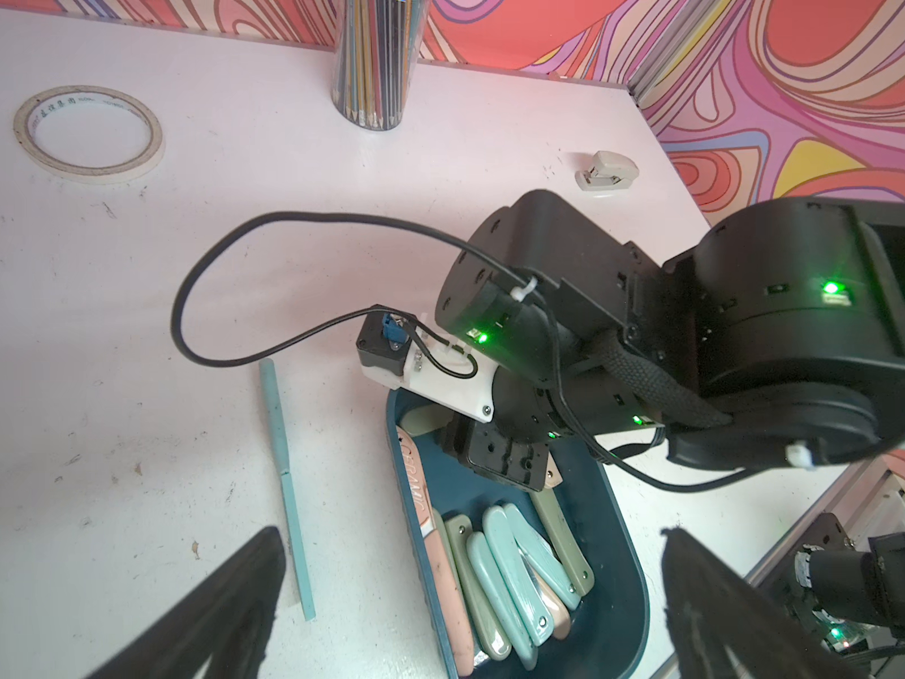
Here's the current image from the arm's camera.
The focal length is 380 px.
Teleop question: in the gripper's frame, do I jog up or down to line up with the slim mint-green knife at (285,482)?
down
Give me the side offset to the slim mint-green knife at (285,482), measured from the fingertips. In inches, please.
left 5.1 inches
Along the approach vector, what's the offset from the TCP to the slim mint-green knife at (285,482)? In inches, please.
about 5.3 inches
